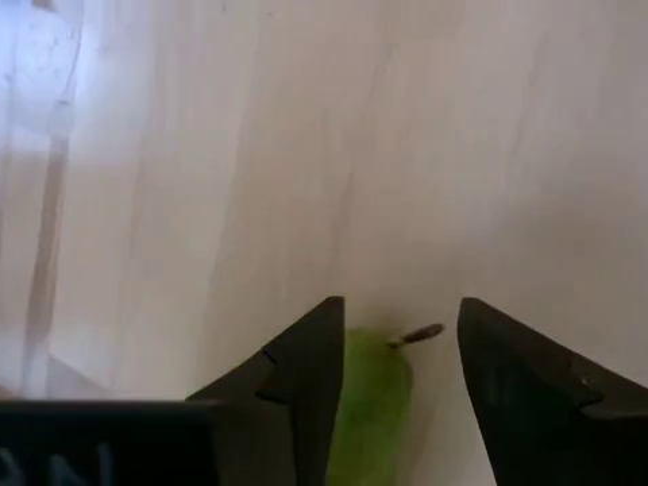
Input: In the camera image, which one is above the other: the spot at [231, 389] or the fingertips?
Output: the fingertips
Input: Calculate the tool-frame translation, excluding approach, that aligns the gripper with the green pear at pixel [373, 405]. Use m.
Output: left 0.01 m and down 0.04 m
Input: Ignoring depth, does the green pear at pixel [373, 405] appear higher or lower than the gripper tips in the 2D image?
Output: lower
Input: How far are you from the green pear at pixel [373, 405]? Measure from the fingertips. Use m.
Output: 0.04 m
